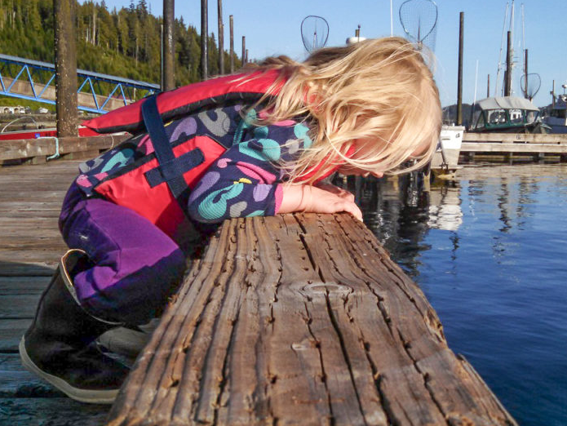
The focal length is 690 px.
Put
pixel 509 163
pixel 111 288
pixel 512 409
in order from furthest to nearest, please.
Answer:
pixel 509 163 → pixel 512 409 → pixel 111 288

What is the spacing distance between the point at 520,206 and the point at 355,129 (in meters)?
11.1

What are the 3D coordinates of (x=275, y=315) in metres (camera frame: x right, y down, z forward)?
(-0.01, 0.19, 1.28)

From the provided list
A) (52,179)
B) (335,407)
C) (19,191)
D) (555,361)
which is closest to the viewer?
(335,407)

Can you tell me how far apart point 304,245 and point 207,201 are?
33cm

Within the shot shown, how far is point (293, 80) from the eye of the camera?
6.87ft

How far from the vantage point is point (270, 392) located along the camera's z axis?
36.7 inches

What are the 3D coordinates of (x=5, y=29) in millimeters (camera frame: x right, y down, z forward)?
(-26971, -17783, 70300)

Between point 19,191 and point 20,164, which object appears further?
point 20,164

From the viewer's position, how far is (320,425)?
833 millimetres

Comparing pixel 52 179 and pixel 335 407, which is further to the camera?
pixel 52 179

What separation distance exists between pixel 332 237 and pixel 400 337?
33.9 inches

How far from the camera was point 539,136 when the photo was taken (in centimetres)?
2801

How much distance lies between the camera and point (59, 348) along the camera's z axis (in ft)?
6.52

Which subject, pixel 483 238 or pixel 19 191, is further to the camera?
pixel 483 238

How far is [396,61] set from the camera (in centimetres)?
216

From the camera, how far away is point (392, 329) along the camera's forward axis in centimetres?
119

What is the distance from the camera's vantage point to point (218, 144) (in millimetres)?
2125

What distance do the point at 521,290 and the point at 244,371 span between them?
5754mm

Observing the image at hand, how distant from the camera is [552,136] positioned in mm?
29505

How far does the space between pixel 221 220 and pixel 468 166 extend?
70.8ft

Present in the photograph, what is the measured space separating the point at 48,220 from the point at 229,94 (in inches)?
134

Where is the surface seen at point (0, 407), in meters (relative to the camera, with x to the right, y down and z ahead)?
(-0.77, 0.53, 1.92)
